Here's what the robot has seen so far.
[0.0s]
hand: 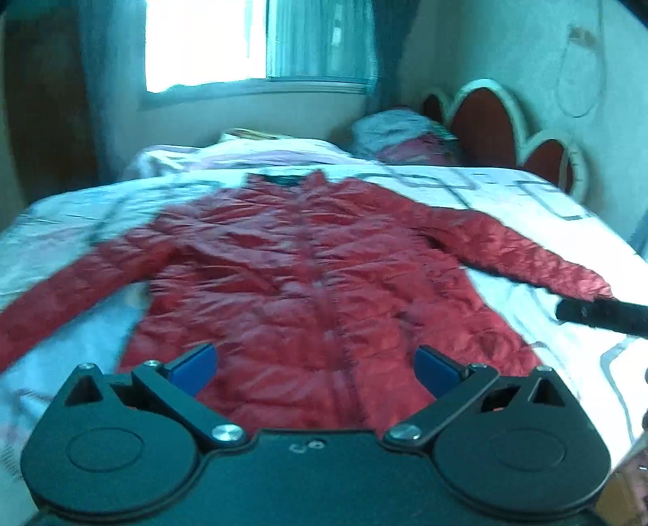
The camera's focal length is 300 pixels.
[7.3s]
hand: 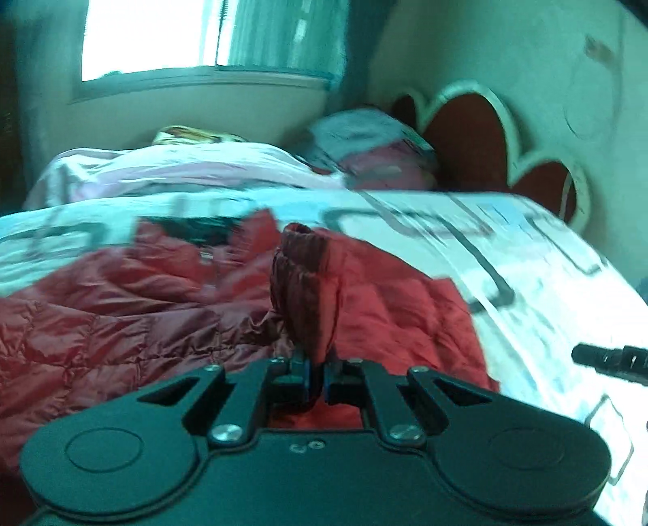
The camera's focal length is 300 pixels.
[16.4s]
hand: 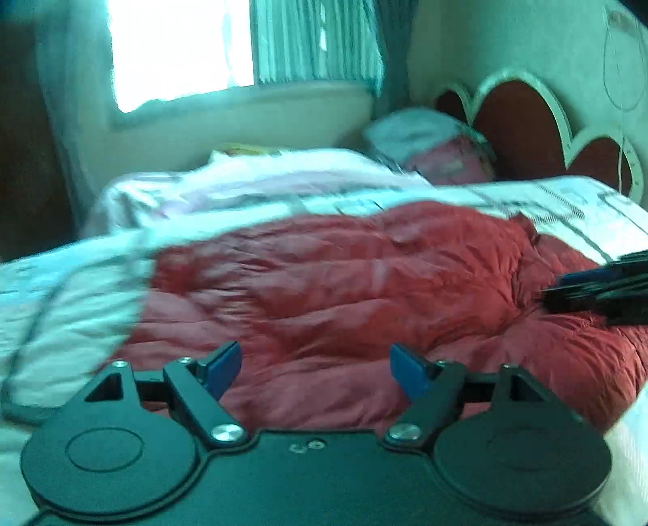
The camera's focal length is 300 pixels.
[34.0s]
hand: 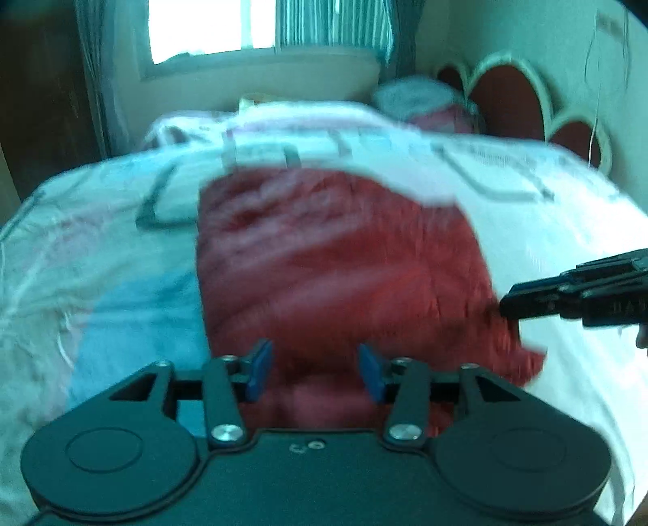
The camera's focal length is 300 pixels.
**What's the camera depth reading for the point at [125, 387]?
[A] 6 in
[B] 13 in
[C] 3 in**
[C] 3 in

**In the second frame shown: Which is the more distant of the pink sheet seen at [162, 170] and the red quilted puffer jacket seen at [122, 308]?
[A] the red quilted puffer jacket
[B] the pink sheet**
[B] the pink sheet

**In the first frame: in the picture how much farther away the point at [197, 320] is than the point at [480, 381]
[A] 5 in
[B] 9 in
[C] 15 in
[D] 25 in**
[B] 9 in

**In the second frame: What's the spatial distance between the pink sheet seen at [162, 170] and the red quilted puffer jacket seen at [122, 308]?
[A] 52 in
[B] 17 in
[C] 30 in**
[B] 17 in

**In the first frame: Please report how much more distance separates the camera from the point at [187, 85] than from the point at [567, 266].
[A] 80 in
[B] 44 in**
[B] 44 in

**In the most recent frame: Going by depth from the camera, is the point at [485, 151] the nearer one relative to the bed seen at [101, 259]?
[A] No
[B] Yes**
[A] No

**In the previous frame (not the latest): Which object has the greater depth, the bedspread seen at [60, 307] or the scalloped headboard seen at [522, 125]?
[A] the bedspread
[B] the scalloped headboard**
[B] the scalloped headboard

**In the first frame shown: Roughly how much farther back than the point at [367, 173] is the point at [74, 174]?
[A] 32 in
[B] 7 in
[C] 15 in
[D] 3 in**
[A] 32 in

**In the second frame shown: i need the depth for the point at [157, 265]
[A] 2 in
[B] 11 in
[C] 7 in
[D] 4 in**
[B] 11 in

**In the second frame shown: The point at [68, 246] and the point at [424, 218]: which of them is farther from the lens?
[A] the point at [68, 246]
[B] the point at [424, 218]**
[B] the point at [424, 218]

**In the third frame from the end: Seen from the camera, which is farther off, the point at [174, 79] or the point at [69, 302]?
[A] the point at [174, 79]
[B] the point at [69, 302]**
[A] the point at [174, 79]

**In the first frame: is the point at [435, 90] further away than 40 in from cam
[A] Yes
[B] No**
[A] Yes

